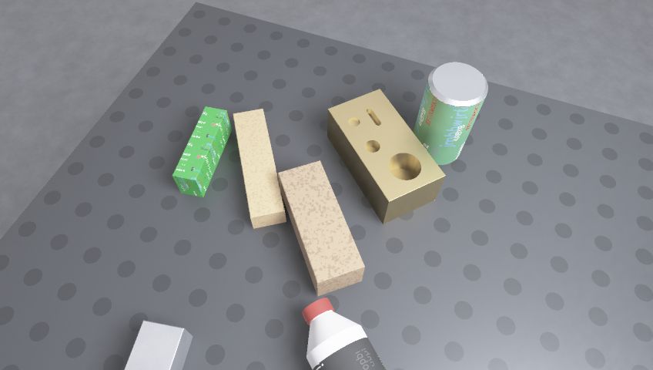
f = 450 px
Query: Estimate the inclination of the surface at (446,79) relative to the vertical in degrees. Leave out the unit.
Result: 90
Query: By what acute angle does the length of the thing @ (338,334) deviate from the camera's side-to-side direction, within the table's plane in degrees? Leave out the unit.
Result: 62
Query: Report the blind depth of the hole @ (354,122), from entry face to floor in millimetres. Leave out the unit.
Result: 5
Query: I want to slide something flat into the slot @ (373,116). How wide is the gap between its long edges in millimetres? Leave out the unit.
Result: 8
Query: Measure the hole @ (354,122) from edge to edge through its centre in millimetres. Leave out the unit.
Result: 14
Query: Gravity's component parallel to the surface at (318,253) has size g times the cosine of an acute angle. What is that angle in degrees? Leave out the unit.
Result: 90
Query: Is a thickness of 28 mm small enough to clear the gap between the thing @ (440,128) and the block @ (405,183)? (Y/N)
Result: N
